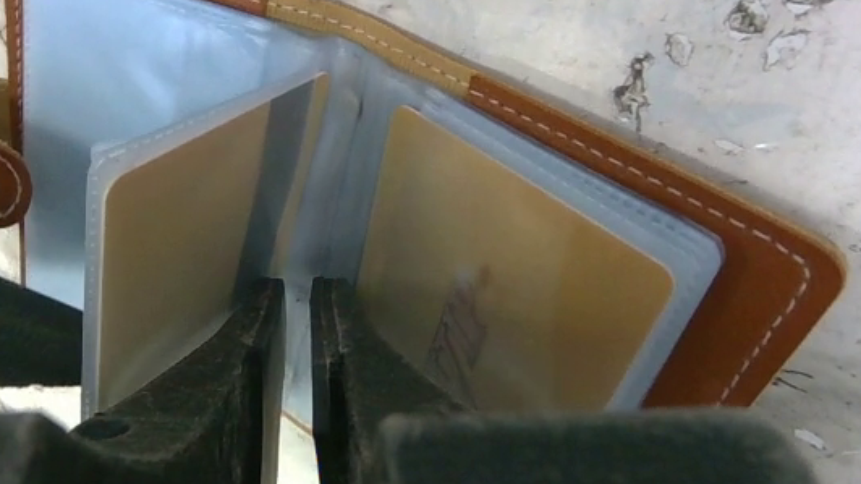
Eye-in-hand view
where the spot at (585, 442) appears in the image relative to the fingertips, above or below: below
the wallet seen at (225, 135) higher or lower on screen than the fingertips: higher
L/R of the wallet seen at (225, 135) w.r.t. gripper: left
